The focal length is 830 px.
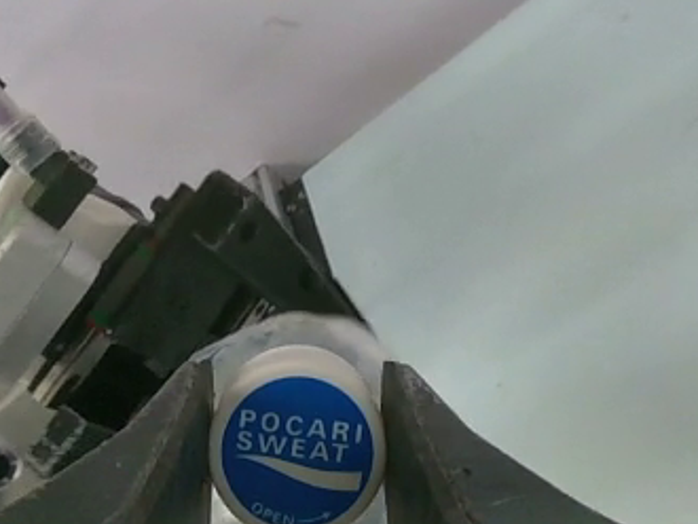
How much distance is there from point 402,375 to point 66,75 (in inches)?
29.38

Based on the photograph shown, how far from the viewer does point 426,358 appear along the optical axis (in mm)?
645

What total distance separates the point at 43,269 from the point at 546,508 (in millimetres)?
147

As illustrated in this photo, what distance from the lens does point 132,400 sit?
0.881 ft

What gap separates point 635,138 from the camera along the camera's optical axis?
632 millimetres

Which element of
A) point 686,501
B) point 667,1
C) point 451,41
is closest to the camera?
point 686,501

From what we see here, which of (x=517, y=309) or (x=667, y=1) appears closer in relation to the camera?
(x=517, y=309)

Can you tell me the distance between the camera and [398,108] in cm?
82.8

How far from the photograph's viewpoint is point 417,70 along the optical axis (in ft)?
2.90

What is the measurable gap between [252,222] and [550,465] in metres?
0.35

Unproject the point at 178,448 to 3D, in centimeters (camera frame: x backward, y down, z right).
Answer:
(-10.3, 2.4, -2.1)

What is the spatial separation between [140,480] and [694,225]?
0.54 meters

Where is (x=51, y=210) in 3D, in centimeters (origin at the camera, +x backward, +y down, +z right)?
(-19.9, -1.3, -7.3)

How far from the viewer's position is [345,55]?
852 millimetres

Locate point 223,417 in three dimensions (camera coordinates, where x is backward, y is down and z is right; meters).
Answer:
(-0.129, 0.024, -0.020)

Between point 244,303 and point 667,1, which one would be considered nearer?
point 244,303

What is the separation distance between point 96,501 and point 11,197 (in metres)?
0.14

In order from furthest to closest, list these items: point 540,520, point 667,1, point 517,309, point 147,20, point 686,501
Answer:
1. point 147,20
2. point 667,1
3. point 517,309
4. point 686,501
5. point 540,520

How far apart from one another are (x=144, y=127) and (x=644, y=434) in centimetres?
57.6

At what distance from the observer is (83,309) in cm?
24.8

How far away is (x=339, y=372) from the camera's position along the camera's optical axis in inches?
5.12

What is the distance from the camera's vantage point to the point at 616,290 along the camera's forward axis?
57.4 centimetres

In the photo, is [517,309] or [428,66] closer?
[517,309]
